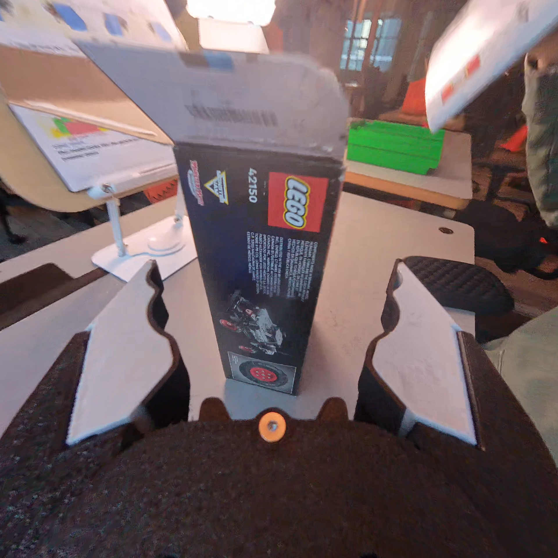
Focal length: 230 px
Give me the direct distance from the spot at (206,46) to the spot at (548,252).
a) 2295 mm b) 1415 mm
Answer:
b) 1415 mm
From where this photo was taken, how far away is the spot at (544,326)?
a) 297 mm b) 179 mm c) 492 mm
Answer:
a) 297 mm
Given the spot at (548,252) and the spot at (2,55), return the one closer to the camera.
a) the spot at (548,252) b) the spot at (2,55)
Answer:
b) the spot at (2,55)
The spot at (429,187) or the spot at (138,74): which one is nearer the camera?
a) the spot at (429,187) b) the spot at (138,74)
Answer:
b) the spot at (138,74)
Determine whether the spot at (206,46) or the spot at (81,327) is closer to the camera.
a) the spot at (206,46) b) the spot at (81,327)
Answer:
b) the spot at (81,327)
What is the Euclidean distance between the spot at (138,74) and the spot at (2,55)?
a) 202 mm b) 333 mm c) 123 mm d) 75 mm
Answer:
b) 333 mm
Could you work out the distance between the spot at (544,326) and the spot at (81,327)?
a) 622 mm b) 1335 mm
Answer:
a) 622 mm
